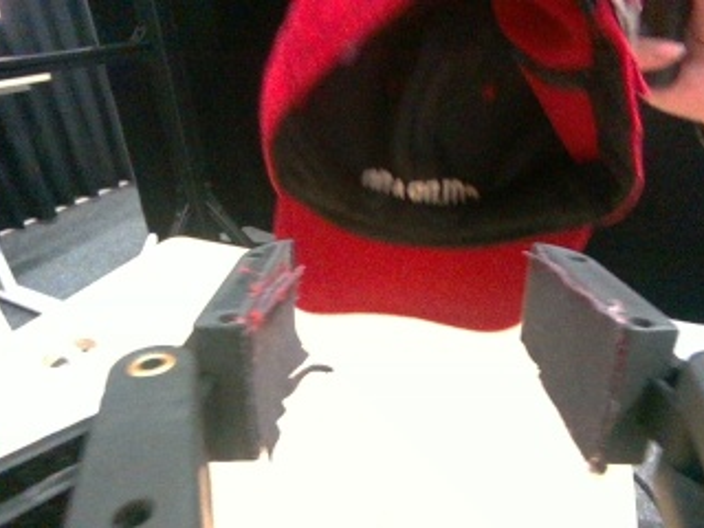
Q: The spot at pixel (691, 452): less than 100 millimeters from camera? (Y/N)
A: Y
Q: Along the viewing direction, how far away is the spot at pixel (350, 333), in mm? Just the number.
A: 502
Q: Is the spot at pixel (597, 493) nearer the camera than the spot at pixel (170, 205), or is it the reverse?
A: spot at pixel (597, 493)
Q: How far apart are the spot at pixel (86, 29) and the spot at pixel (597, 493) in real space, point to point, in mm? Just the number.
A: 2582
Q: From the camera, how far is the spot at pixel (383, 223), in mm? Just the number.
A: 283
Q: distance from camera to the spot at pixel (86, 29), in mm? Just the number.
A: 2162
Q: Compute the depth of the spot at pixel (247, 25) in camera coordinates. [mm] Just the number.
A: 1402
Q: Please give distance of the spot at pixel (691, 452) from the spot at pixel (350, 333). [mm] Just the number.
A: 443
